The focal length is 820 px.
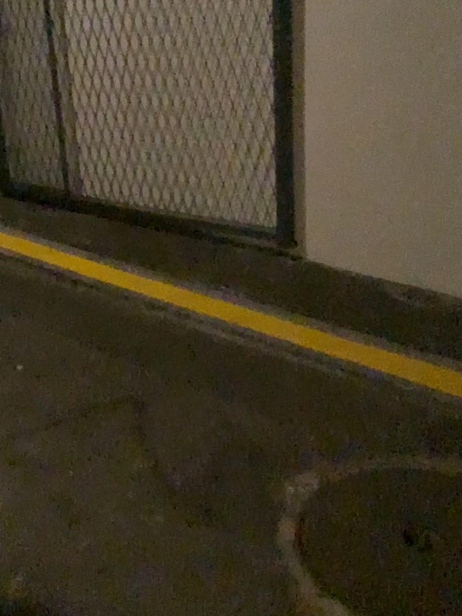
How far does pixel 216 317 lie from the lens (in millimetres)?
3526

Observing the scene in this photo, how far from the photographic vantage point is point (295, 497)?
2428mm

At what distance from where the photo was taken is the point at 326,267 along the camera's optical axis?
392cm

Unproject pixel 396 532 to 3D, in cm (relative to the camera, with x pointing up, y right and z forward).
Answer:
(-60, 44, 228)

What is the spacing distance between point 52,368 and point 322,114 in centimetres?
165

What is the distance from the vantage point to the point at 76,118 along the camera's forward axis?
4812 millimetres

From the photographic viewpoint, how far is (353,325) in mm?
3402

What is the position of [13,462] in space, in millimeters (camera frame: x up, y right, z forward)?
(-492, -694, 2616)

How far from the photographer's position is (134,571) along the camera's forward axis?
7.08ft

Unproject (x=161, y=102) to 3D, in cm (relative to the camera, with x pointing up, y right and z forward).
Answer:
(110, -37, 432)

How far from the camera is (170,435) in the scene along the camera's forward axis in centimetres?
276

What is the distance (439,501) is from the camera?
241 cm

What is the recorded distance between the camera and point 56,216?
4897mm

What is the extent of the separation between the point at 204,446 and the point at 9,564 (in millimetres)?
745

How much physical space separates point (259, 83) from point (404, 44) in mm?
776

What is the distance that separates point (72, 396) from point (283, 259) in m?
1.43

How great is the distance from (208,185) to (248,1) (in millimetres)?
971

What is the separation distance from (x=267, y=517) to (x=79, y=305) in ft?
5.63
